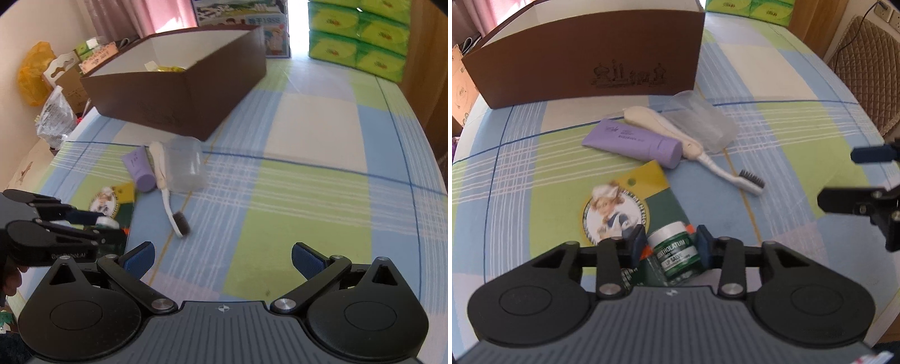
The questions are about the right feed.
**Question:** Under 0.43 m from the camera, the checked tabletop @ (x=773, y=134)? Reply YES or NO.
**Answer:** YES

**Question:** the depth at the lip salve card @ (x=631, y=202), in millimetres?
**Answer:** around 172 mm

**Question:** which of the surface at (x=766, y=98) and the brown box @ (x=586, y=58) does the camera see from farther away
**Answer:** the surface at (x=766, y=98)

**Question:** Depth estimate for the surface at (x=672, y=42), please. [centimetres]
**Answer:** around 18.4 cm

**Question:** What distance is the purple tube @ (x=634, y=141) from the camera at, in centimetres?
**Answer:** around 19.6 cm

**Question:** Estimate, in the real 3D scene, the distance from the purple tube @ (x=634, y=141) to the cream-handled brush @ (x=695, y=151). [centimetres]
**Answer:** around 6.1 cm

